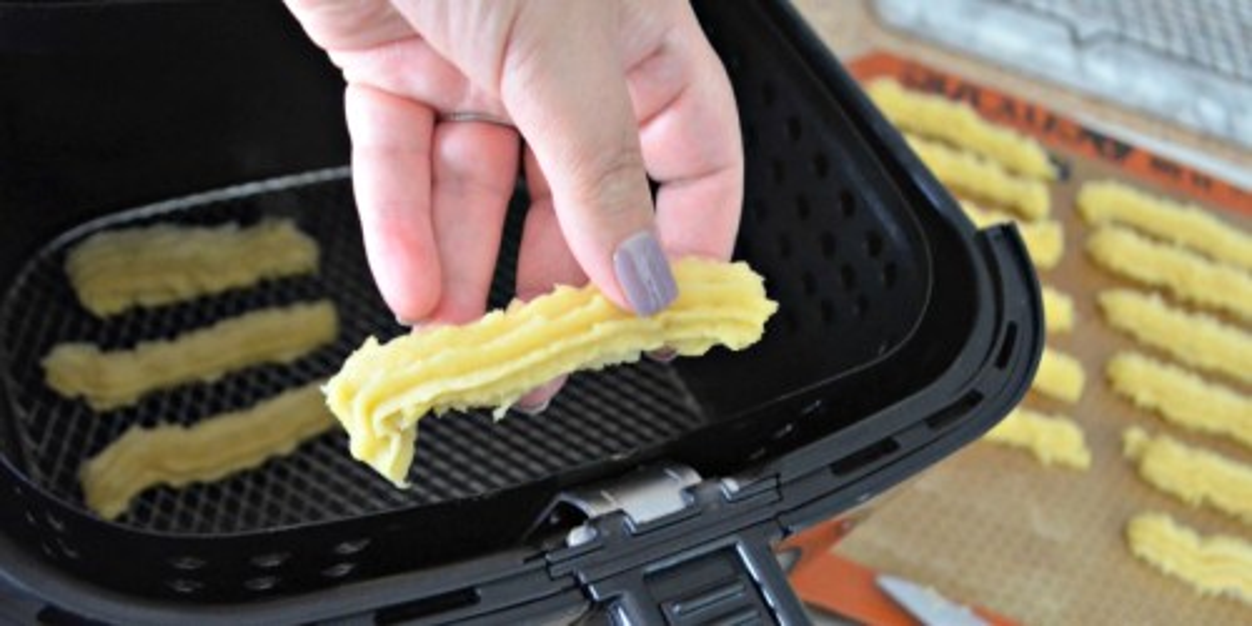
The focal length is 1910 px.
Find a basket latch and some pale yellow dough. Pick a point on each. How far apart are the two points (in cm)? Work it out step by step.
Basket latch: at (634, 497), depth ≈ 39.8 cm
Pale yellow dough: at (532, 354), depth ≈ 41.0 cm
Gap across the image ≈ 3.7 cm
Depth gap = 41.0 - 39.8 = 1.2 cm
Straight-line distance = sqrt(gap across the image^2 + depth gap^2) = sqrt(3.7^2 + 1.2^2) = 3.9 cm
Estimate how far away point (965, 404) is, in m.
0.423
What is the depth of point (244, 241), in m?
0.576
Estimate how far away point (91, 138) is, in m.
0.551
